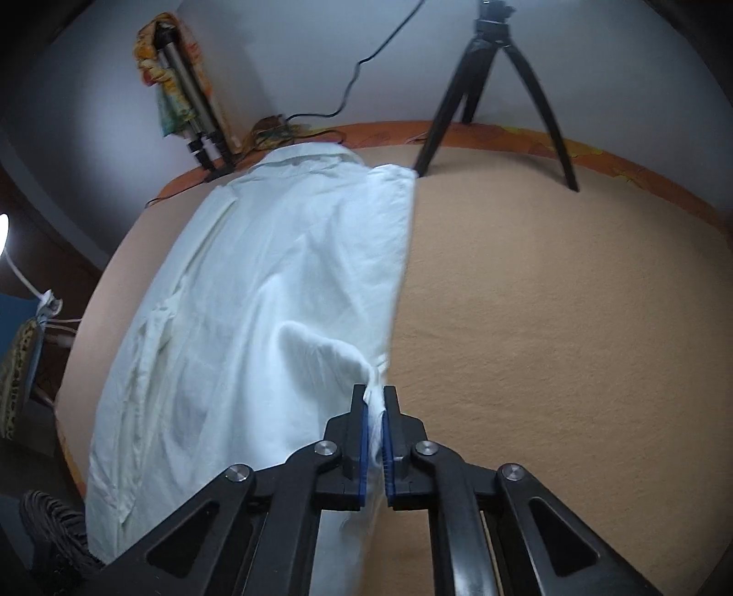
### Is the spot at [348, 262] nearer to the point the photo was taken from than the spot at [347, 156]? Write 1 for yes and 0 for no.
1

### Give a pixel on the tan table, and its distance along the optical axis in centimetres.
[549, 321], 15.6 cm

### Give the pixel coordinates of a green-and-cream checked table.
No green-and-cream checked table in this image.

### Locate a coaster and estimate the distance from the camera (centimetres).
Not in frame.

